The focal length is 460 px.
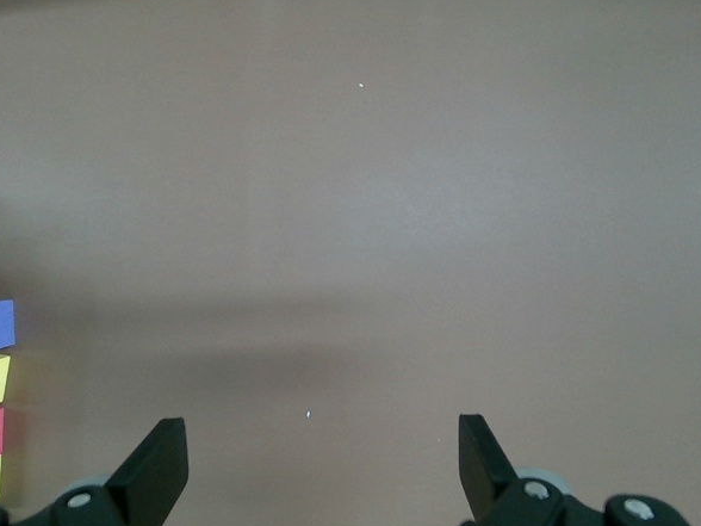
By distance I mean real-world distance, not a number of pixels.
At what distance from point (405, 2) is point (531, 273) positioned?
0.381 metres

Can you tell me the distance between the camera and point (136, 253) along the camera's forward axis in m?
0.601

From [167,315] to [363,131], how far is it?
34.8 cm

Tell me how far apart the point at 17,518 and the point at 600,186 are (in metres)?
0.881

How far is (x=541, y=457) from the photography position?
59.7cm

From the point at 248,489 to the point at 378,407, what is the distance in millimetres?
204

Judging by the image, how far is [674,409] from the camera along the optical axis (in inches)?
23.23

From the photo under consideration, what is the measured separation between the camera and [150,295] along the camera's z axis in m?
0.603

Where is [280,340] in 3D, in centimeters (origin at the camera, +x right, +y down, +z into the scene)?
(-9.0, 10.0, 60.0)

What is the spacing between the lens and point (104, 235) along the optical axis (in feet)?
1.974

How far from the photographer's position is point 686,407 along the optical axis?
590 mm

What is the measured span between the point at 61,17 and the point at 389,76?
0.434 meters

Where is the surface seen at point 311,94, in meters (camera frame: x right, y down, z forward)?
(-0.050, -0.216, 0.587)

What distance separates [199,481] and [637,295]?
2.030 ft

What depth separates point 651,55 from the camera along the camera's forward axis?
573mm

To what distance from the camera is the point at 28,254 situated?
60.5cm

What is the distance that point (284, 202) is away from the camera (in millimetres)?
593

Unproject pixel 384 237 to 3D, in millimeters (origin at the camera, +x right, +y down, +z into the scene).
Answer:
(44, -32, 592)
